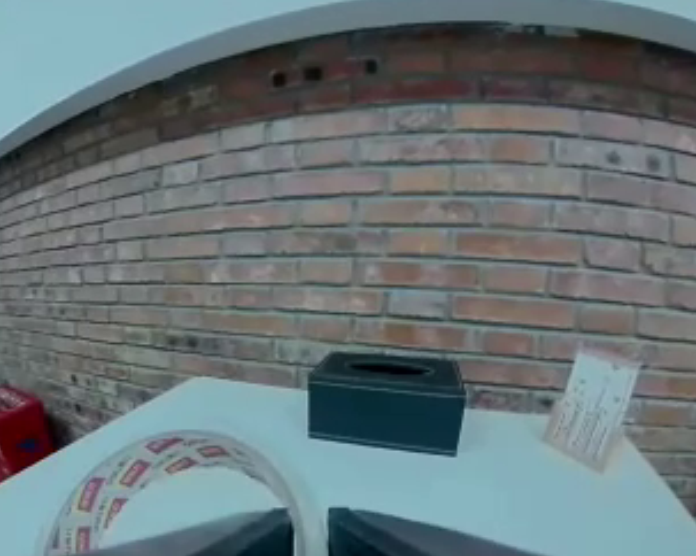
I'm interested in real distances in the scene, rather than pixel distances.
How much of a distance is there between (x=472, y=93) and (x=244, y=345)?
722mm

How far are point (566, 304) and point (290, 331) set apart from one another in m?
0.567

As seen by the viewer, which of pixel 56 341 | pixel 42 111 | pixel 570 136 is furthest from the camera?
pixel 56 341

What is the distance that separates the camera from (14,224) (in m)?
1.004

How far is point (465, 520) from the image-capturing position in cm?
30.1

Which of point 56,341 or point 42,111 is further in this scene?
point 56,341

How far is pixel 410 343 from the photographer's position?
0.693 meters

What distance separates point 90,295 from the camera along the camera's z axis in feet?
2.986

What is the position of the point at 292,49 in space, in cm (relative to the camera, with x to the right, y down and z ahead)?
(-10.9, -50.4, 70.5)

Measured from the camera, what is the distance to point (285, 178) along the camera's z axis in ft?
2.404

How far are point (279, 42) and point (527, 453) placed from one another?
0.858m

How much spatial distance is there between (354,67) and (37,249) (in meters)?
1.184

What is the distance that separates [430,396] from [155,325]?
30.22 inches

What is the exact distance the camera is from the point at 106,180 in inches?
33.87

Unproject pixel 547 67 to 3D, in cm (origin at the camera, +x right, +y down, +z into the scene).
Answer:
(38.4, -40.9, 59.5)

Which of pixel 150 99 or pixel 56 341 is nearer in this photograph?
pixel 150 99

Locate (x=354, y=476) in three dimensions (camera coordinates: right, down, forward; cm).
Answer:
(1.2, 23.7, 37.5)

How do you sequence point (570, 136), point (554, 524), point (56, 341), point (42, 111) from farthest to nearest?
point (56, 341), point (42, 111), point (570, 136), point (554, 524)

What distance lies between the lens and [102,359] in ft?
3.021

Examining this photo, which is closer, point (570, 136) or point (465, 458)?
point (465, 458)

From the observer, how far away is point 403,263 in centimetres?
68.7

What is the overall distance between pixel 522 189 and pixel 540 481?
496mm

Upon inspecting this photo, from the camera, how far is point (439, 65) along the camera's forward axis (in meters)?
0.641
